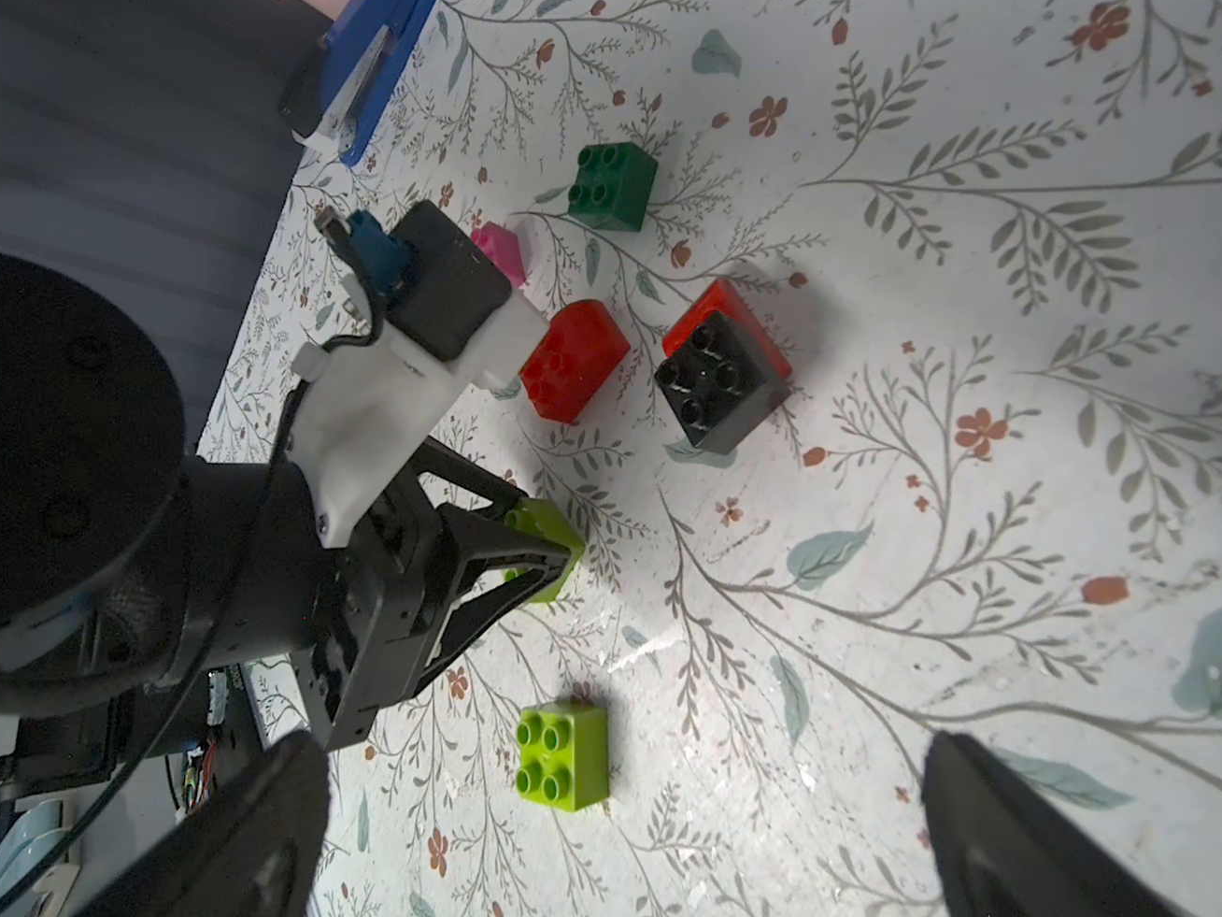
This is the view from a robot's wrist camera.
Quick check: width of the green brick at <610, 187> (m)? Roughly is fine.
0.04m
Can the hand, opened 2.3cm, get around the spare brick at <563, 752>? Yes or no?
No
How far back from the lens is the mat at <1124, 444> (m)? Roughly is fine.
0.16m
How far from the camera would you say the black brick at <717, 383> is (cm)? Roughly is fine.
20cm
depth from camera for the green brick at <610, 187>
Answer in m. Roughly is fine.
0.28m
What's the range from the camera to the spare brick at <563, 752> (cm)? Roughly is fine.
24cm
